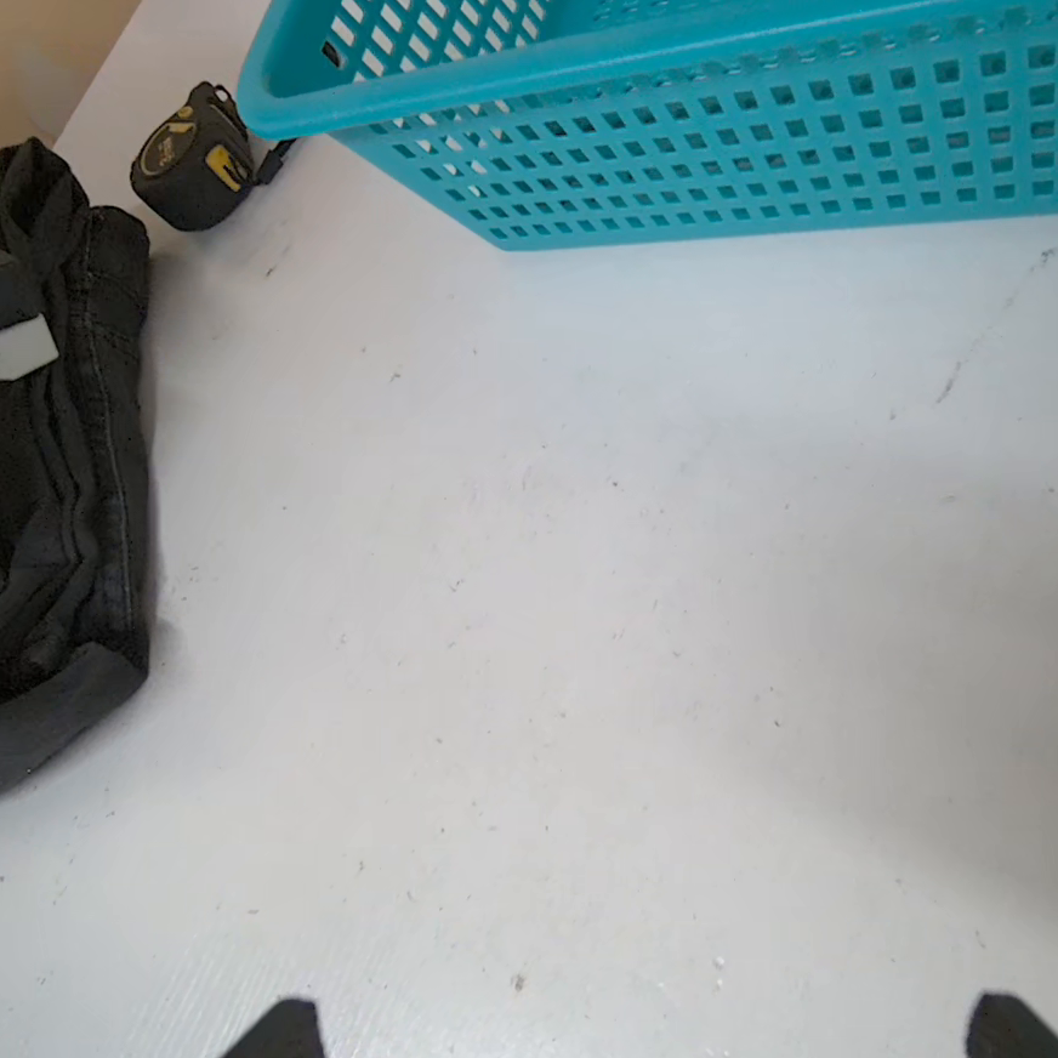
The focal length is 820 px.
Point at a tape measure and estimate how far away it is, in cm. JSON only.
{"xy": [189, 174], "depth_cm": 41.7}
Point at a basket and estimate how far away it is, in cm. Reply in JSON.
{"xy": [618, 58], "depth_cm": 20.1}
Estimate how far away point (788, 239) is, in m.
0.289
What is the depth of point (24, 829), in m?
0.338
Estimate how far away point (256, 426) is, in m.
0.367
